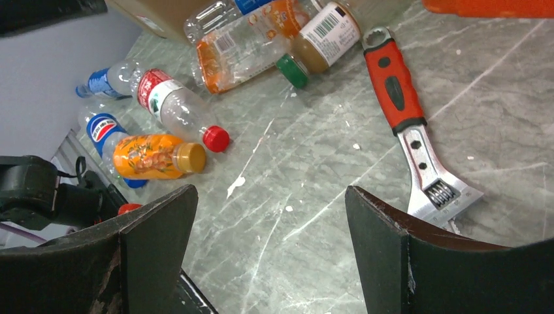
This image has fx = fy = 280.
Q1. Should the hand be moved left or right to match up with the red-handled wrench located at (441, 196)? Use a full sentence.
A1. The red-handled wrench located at (441, 196) is positioned to the gripper's right.

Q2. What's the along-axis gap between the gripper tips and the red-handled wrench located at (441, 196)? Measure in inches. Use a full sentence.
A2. Depth-wise, along the approach, the red-handled wrench located at (441, 196) lies in front of the fingers by 1.5 inches.

